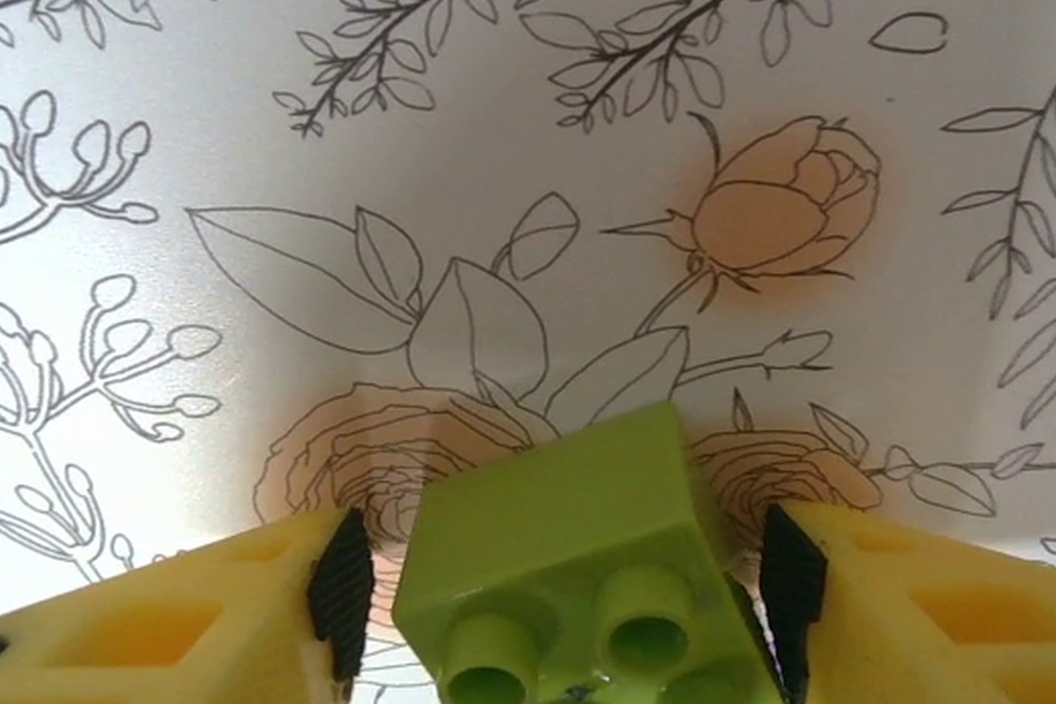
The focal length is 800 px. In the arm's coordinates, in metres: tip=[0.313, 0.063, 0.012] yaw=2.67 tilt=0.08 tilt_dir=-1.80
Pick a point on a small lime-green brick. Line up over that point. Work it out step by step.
Small lime-green brick: at (573, 538)
Spot straight below the gripper: (568, 544)
Error right in the image ≈ 0.001 m
Error up in the image ≈ 0.012 m
Image right, in the arm's axes = (cos(yaw), sin(yaw)) = (cos(2.67), sin(2.67)) = (-0.891, 0.454)
Image up, in the arm's axes = (-sin(yaw), cos(yaw)) = (-0.454, -0.891)
Move = error right × image right + error up × image up = 0.001 × (-0.891, 0.454) + 0.012 × (-0.454, -0.891) = (-0.006, -0.010) m
Target = tip + move = (0.313, 0.063) + (-0.006, -0.010) = (0.307, 0.053) m
Distance to move = √((-0.006)² + (-0.010)²) = 0.012 m
Lined up to begin with (within 0.02 m)? 0.012 < 0.02, so yes
